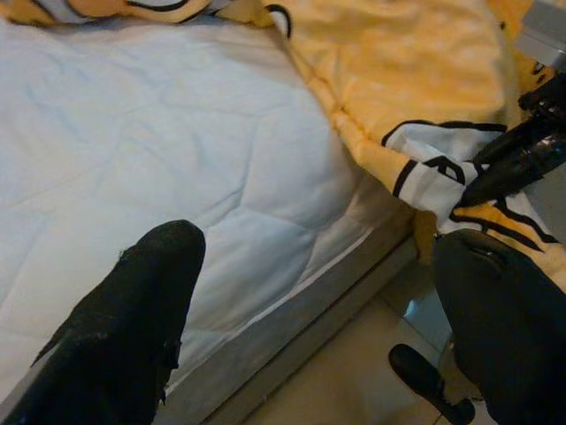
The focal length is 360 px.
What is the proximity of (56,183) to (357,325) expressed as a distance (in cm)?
70.4

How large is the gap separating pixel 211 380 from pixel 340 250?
187 mm

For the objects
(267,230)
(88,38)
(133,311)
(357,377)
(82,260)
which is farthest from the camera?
(357,377)

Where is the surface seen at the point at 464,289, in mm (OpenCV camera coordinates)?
(42, 17, 83)

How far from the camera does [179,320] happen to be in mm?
84

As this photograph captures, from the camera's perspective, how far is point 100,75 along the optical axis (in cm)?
35.8

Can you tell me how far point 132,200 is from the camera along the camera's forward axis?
0.947 ft

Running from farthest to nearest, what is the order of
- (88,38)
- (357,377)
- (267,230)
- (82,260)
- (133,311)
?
(357,377), (88,38), (267,230), (82,260), (133,311)

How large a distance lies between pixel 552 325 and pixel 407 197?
217 mm

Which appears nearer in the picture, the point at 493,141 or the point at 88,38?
the point at 493,141

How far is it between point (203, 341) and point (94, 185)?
6.20 inches

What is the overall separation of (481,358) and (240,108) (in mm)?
301

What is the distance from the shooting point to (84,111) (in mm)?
334

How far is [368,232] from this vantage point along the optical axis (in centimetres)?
39.5

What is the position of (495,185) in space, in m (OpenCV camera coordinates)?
(0.152, -0.021, 0.257)

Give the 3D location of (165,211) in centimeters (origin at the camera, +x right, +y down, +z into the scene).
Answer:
(-9.5, -0.2, 28.9)

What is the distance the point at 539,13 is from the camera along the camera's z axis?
20.5 centimetres

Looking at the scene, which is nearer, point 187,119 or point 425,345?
point 187,119

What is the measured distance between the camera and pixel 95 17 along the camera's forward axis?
0.402 meters

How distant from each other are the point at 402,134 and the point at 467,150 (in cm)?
6.0

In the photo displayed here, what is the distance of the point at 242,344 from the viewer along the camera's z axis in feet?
1.190

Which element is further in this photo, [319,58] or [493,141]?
[319,58]

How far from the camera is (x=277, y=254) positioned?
0.324 metres
